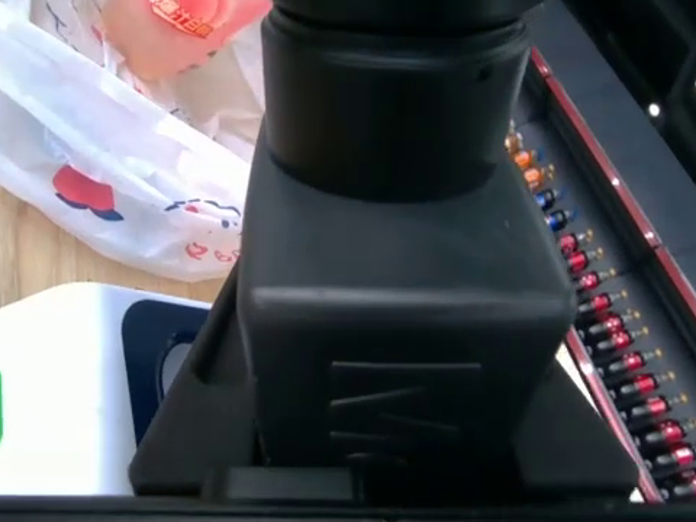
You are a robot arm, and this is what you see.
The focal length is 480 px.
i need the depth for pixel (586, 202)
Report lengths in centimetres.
Approximately 270.5 cm.
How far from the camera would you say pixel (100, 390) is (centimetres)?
Approximately 10.2 cm.
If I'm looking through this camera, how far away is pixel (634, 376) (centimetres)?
Approximately 239.8 cm.
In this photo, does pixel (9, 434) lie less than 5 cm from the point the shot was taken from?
No.
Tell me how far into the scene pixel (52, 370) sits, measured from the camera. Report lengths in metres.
Approximately 0.103 m.
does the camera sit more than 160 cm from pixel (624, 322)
Yes.
